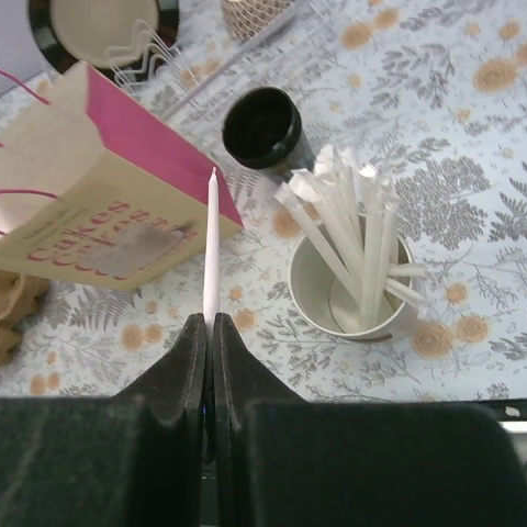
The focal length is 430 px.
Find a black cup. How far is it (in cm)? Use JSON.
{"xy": [262, 131], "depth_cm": 53.5}
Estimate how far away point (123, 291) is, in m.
0.678
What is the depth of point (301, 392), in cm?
51.4
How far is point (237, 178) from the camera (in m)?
0.616
